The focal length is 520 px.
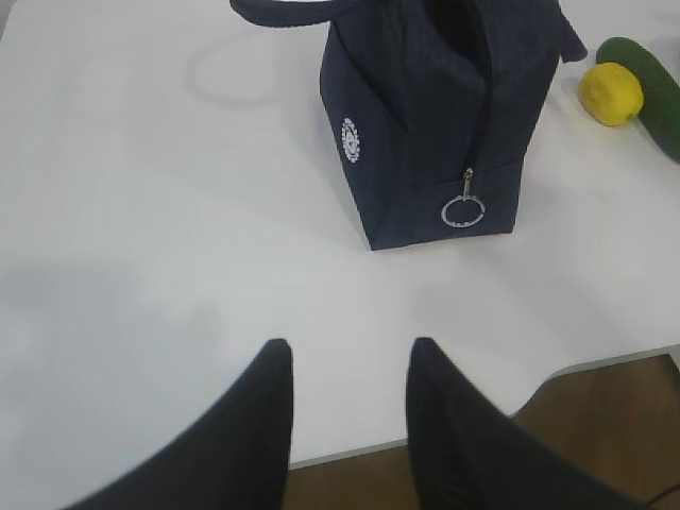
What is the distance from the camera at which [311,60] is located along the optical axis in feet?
1.917

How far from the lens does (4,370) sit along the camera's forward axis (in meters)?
0.373

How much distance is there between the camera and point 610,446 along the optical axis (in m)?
0.708

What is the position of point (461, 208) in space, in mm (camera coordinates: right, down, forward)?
(89, -21, 383)

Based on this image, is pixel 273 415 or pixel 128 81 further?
pixel 128 81

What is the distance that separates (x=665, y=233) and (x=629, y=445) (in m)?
0.409

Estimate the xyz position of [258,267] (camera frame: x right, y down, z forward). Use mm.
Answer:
(-67, 24, 426)

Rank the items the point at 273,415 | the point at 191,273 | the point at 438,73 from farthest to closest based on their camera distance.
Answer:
the point at 191,273 → the point at 438,73 → the point at 273,415

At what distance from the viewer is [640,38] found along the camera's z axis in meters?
0.613

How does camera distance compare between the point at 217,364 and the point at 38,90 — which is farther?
the point at 38,90

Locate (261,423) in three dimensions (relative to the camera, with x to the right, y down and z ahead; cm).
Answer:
(-1.2, 2.9, 8.3)

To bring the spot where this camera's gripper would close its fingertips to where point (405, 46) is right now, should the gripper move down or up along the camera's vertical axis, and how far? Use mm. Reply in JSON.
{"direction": "up", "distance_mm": 141}

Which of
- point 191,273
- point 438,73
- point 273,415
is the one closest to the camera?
point 273,415

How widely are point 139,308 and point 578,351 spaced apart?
0.330 m

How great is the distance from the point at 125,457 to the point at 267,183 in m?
0.247

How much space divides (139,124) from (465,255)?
0.339 m

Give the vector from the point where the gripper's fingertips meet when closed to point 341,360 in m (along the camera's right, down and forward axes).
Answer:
(-0.001, 0.058, 0.260)

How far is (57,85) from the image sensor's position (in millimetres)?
554

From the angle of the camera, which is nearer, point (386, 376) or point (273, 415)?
point (273, 415)

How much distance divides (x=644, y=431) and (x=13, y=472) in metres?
0.744

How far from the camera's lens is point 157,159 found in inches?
19.43

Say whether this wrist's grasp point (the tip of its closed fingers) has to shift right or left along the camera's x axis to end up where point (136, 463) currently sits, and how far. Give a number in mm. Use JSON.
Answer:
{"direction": "left", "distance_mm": 133}

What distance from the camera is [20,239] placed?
17.27 inches

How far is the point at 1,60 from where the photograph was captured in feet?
1.891

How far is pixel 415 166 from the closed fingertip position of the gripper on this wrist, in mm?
243

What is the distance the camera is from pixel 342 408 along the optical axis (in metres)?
0.360

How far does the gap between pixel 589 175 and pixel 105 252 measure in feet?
1.420
